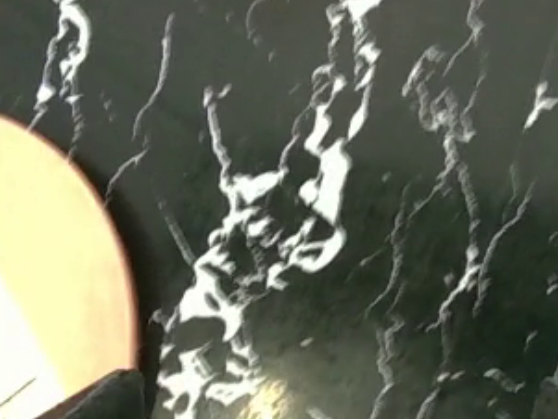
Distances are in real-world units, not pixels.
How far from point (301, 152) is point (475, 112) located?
2.75 inches

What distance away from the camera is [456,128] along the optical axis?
0.909ft

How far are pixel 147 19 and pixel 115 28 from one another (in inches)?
0.61

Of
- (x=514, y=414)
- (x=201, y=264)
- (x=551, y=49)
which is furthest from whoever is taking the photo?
(x=201, y=264)

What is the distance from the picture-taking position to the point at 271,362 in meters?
0.284

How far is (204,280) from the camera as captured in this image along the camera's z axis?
30.0 centimetres

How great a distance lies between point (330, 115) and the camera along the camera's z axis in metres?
0.295

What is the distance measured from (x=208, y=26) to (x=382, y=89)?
82 mm

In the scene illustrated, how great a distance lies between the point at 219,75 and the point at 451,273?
12.8 cm

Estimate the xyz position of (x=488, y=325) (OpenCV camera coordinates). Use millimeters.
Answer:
(77, 42, 259)

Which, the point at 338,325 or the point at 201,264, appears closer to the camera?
the point at 338,325

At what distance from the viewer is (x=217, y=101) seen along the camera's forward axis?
0.313 metres

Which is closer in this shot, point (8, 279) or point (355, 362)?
point (355, 362)

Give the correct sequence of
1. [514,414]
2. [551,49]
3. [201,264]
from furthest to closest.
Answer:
1. [201,264]
2. [551,49]
3. [514,414]

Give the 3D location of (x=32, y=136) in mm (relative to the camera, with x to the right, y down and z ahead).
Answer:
(-105, -30, 325)

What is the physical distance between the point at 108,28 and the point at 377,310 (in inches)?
6.86

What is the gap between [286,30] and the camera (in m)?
0.309

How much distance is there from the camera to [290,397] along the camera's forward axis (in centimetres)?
27.9

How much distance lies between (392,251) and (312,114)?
6.5cm

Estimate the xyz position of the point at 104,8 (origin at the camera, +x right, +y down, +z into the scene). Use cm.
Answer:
(-7.6, -8.8, 34.0)

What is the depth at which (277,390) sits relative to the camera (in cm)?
28.1

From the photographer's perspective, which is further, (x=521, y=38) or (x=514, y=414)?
(x=521, y=38)

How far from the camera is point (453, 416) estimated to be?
257 mm
